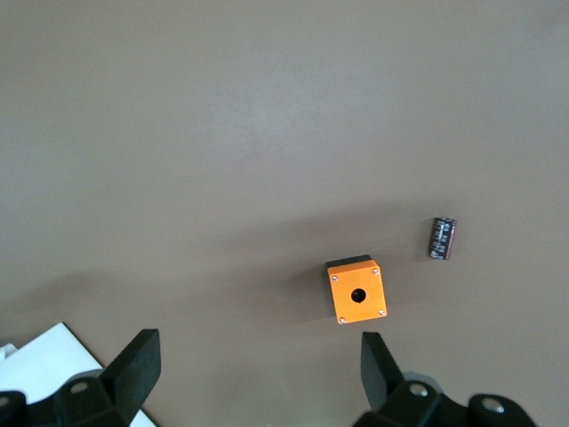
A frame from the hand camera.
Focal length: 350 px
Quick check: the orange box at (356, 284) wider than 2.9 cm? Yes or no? yes
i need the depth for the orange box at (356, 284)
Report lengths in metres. ~0.494 m
